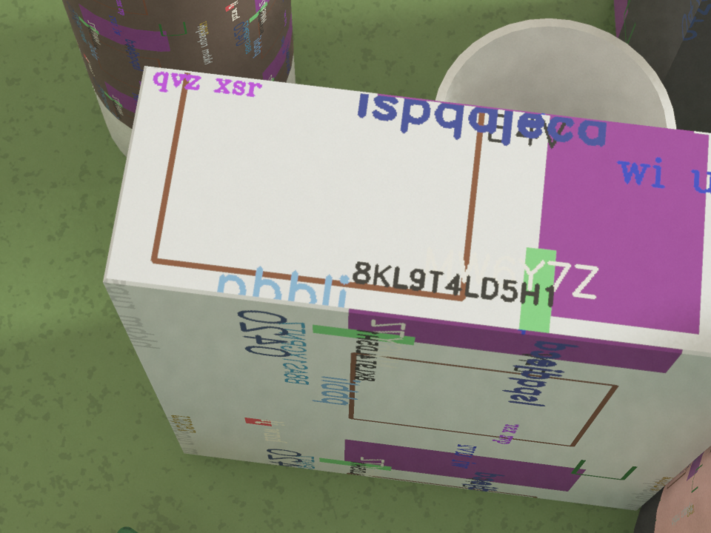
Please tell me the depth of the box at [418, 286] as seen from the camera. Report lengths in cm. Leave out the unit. 34.4
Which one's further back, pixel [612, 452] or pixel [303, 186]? pixel [612, 452]
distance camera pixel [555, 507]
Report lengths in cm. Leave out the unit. 52.4
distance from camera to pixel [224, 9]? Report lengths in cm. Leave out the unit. 44.5
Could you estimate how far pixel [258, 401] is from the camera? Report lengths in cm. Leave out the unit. 43.8
